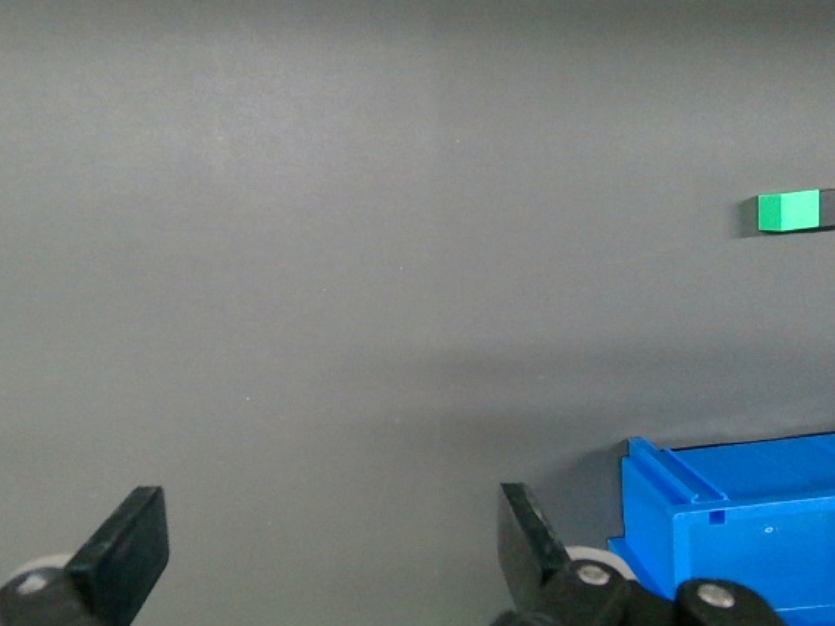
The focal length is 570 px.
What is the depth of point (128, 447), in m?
0.614
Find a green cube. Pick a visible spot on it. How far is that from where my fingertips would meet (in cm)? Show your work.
Where the fingertips would meet: at (334, 523), depth ≈ 16.4 cm
Green cube: at (787, 210), depth ≈ 52.6 cm
Forward = object depth - fingertip depth = 52.6 - 16.4 = 36.2 cm
Right of the fingertips ≈ 40.0 cm
Down from the fingertips ≈ -15.4 cm
Distance = √(forward² + right² + down²) = √(36.2² + 40.0² + (-15.4)²) = 56.1 cm
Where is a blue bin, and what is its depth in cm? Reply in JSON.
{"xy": [741, 513], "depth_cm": 46.0}
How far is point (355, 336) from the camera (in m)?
0.591
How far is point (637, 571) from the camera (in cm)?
57.1
